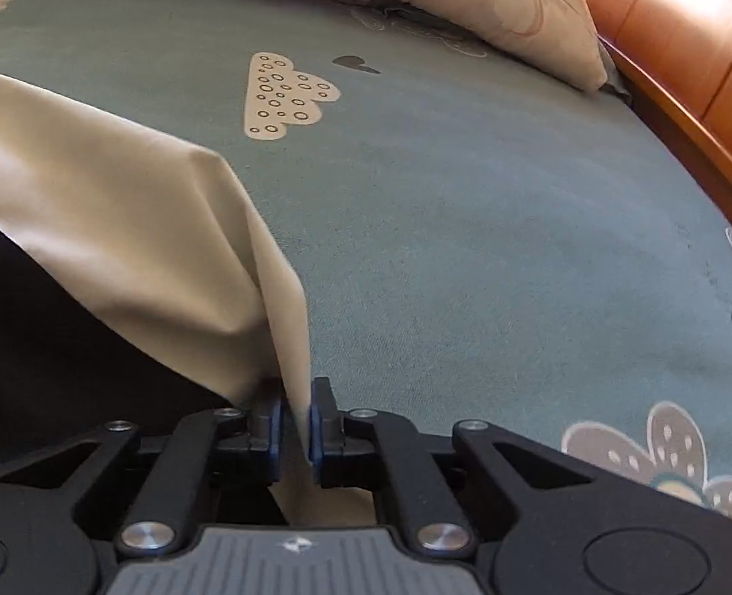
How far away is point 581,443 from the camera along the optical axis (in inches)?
7.96

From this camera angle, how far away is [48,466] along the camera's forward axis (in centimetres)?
7.3

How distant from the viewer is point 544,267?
0.28m

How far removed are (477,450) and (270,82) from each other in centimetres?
32.4

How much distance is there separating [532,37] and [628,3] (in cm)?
31.4

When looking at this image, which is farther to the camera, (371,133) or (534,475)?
(371,133)

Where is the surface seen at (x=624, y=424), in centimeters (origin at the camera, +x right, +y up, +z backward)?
(12.8, -6.2, -21.8)

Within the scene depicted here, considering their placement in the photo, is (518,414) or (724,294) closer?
(518,414)

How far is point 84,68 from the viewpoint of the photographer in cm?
28.9

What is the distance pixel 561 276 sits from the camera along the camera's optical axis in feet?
0.92

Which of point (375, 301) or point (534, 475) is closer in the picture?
point (534, 475)

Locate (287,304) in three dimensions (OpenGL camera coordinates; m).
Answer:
(-0.020, -0.002, -0.126)

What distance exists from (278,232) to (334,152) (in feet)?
0.28

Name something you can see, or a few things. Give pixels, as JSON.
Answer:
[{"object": "orange-brown wooden bed board", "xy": [716, 16]}]

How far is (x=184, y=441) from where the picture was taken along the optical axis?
0.09 meters

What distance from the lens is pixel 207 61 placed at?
1.112ft

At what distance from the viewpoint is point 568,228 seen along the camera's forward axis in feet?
1.05

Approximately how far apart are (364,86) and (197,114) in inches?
5.93
